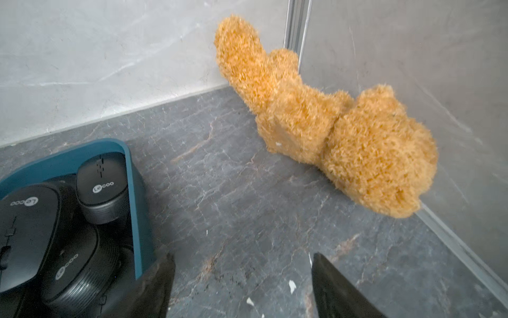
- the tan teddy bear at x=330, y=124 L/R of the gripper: right
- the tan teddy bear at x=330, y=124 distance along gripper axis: 6 inches
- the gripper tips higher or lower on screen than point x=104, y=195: lower
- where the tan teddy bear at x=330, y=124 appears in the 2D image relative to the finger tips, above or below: above
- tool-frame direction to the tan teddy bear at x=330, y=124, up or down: up
